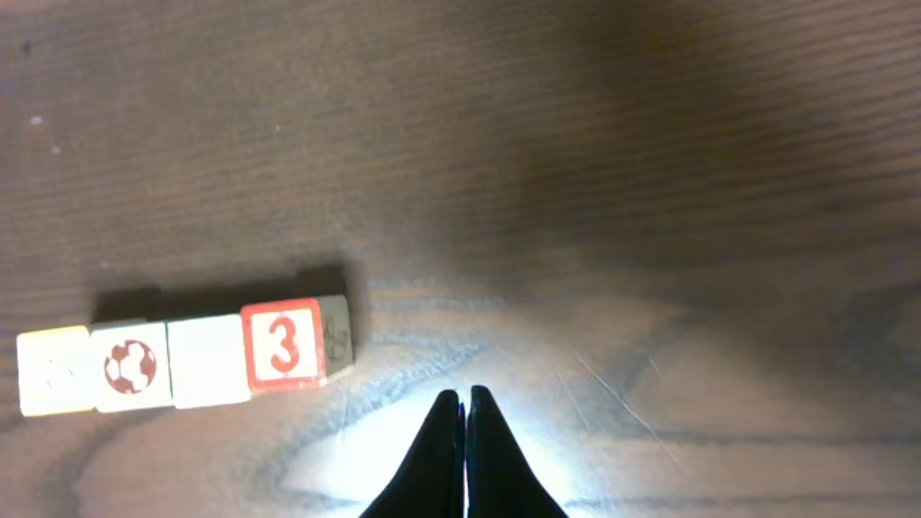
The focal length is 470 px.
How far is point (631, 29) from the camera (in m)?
0.185
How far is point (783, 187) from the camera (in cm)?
17.6
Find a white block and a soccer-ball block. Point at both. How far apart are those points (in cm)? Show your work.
White block: pixel (206, 338), depth ~ 16.6 cm
Soccer-ball block: pixel (130, 361), depth ~ 16.9 cm
Gap across the image ~ 3.1 cm
Depth gap = 16.9 - 16.6 = 0.3 cm
Distance = sqrt(gap across the image**2 + depth gap**2) = sqrt(3.1**2 + 0.3**2) = 3.1 cm
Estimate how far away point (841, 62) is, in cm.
17.6
